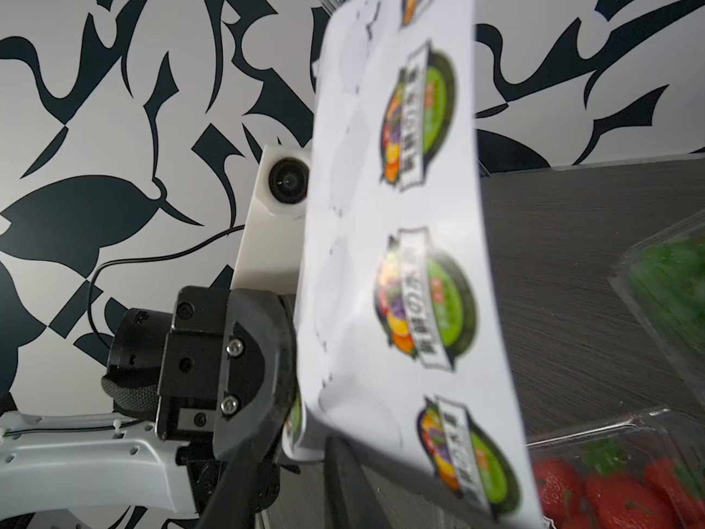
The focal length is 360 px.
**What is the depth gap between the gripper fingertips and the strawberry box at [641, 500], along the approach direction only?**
Approximately 8.7 centimeters.

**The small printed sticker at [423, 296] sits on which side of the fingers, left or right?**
Right.

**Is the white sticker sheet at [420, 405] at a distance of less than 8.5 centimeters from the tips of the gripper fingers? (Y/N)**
Y.

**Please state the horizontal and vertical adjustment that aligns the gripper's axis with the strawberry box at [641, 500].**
Right 22.9 centimeters / down 16.3 centimeters.

